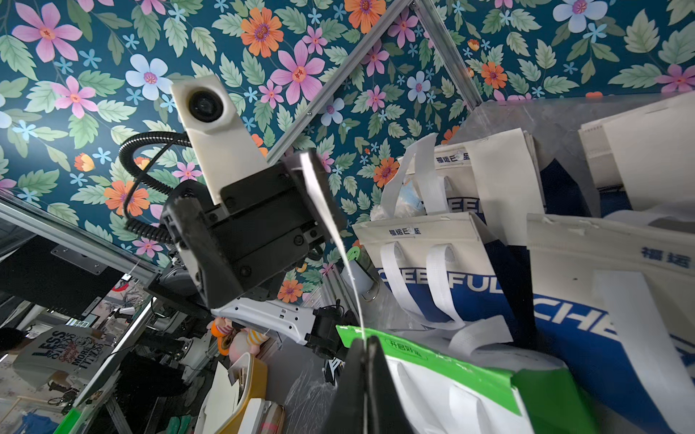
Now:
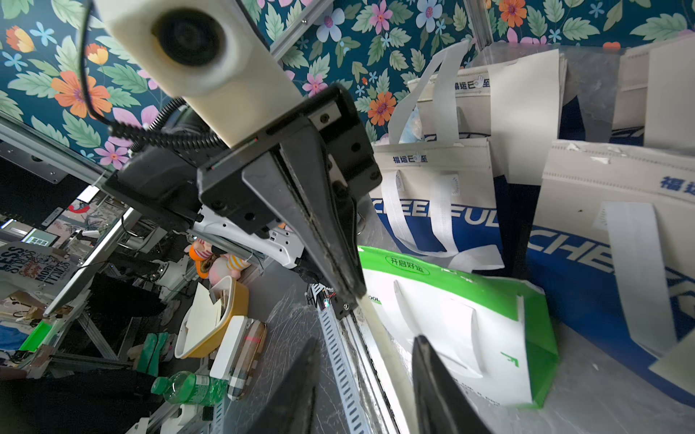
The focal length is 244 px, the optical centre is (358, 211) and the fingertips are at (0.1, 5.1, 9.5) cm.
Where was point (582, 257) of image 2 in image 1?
[594, 327]
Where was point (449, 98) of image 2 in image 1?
[430, 176]
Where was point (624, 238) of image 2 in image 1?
[622, 308]
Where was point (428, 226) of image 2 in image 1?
[430, 297]
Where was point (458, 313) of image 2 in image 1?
[464, 401]
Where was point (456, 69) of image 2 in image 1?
[431, 153]
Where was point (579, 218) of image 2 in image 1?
[577, 286]
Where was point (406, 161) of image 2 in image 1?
[401, 233]
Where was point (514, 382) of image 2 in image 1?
out of view
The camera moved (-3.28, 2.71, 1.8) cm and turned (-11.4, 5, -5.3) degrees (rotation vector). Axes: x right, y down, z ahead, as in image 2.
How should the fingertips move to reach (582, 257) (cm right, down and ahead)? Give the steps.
Match in image 1: (594, 327)
Lens distortion: small
Corrected for the turn = (594, 327) rotated by (11.4, -5, 5.3) degrees = (533, 283)
Parallax in x = 533 − 582 = -49 px
Pixels from centre = 533 − 358 = 175 px
Depth = (focal length × move right − pixels from centre × move ahead) ÷ parallax = (244 × (-3.28) − 175 × 1.8) ÷ (-49) = (-800.32 − 315) ÷ (-49) = -1115.32 ÷ (-49) = 22.8 cm
Right of the camera ≈ 21.0 cm
Down from the camera ≈ 4.1 cm
From the fingertips = (right, down, depth) − fingertips = (21.0, 4.1, 22.8) − (0.1, 5.1, 9.5) = (20.9, -1.0, 13.3) cm
Between the fingers? no
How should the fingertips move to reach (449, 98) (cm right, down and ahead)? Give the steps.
Match in image 1: (430, 176)
Lens distortion: small
Corrected for the turn = (430, 176) rotated by (11.4, -5, 5.3) degrees = (415, 132)
Parallax in x = 415 − 449 = -34 px
Pixels from centre = 415 − 358 = 57 px
Depth = (focal length × move right − pixels from centre × move ahead) ÷ parallax = (244 × (-3.28) − 57 × 1.8) ÷ (-34) = (-800.32 − 102.6) ÷ (-34) = -902.92 ÷ (-34) = 26.6 cm
Right of the camera ≈ 9.8 cm
Down from the camera ≈ -11.5 cm
From the fingertips = (right, down, depth) − fingertips = (9.8, -11.5, 26.6) − (0.1, 5.1, 9.5) = (9.7, -16.6, 17.1) cm
Between the fingers? no
